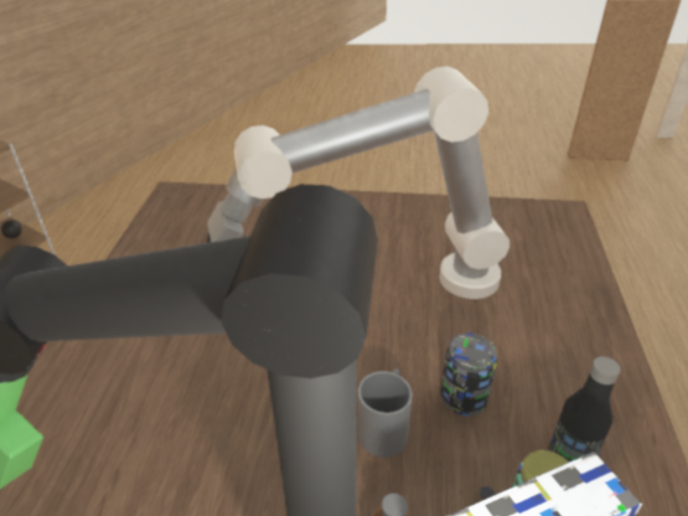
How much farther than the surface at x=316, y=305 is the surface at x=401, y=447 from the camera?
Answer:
0.586 m
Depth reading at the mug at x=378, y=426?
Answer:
0.860 m
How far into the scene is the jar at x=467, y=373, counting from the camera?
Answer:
0.904 m
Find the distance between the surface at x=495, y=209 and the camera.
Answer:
1.433 m
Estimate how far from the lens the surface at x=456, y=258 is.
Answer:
1.178 m
